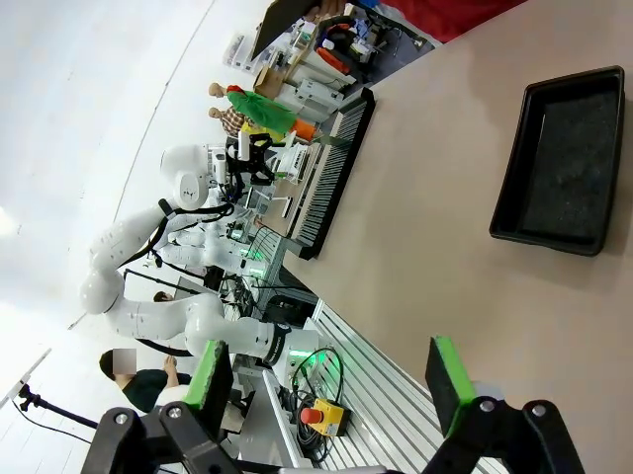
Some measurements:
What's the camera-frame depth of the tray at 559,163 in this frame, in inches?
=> 11.6
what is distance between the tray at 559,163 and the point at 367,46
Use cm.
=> 396.2
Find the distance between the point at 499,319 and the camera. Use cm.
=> 33.0
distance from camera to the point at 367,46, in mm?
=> 3594
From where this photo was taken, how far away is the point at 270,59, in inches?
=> 202.2
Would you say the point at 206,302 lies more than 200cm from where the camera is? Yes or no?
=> no
